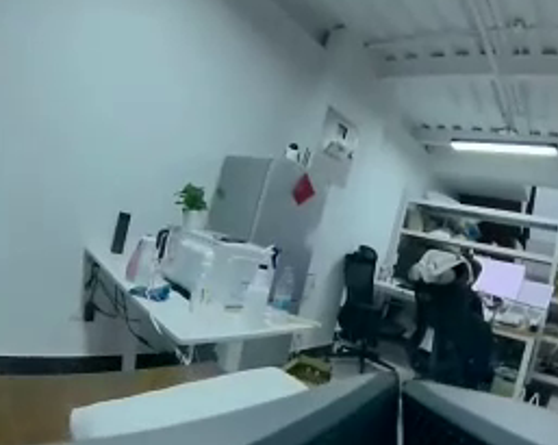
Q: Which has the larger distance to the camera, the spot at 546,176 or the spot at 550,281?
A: the spot at 546,176
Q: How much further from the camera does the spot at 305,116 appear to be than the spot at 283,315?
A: approx. 1.33m
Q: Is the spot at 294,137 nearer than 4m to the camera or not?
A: yep
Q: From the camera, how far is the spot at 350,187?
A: approx. 2.92m
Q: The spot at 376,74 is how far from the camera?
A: approx. 2.88m
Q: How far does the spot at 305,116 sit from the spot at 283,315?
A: approx. 1.82m
